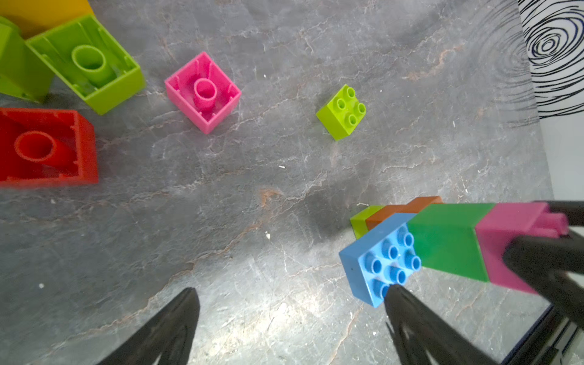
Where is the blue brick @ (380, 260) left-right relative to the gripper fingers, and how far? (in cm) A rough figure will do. Best guess: 6 cm right.
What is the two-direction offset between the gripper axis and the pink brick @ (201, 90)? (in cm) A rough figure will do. Aligning the claw with the pink brick @ (201, 90) in the gripper's frame takes 6 cm left and 8 cm up.
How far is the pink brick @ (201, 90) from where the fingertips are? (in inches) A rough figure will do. Estimated at 5 in.
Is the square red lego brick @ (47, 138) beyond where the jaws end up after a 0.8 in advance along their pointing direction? yes
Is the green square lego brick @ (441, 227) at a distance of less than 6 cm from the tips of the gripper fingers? no
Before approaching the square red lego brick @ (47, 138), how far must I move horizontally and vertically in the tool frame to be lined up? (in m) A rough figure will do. Move the gripper 0.11 m left and 0.06 m up.
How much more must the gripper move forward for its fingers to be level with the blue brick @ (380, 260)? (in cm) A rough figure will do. The blue brick @ (380, 260): 3 cm.
